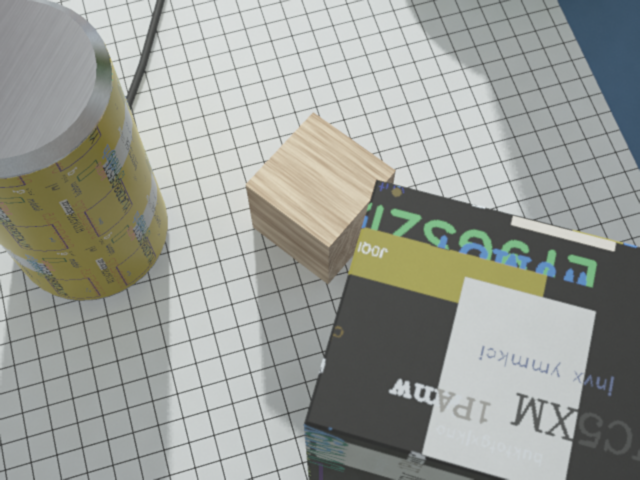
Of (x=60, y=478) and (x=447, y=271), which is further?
(x=60, y=478)

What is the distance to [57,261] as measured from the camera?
13.30 inches

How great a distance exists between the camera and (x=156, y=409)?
36.6 centimetres

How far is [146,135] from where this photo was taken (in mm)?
414

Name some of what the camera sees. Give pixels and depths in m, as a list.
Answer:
- can (71, 159): 0.281 m

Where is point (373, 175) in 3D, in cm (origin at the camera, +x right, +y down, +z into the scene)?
(2.1, -2.5, 35.9)

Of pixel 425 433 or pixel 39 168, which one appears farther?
pixel 39 168

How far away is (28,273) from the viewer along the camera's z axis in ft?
1.195

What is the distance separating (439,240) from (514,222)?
1.9cm

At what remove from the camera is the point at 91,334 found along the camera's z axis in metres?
0.378

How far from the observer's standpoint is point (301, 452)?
0.359 meters

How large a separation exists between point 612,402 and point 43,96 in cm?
18.6

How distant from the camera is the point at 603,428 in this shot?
0.678ft

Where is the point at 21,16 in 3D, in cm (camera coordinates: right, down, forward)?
(-9.5, -7.1, 29.2)

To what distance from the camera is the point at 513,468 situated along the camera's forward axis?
0.203 meters

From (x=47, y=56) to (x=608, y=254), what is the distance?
17.8cm

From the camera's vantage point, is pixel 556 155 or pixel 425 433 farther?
pixel 556 155

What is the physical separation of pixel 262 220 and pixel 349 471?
15.0 centimetres
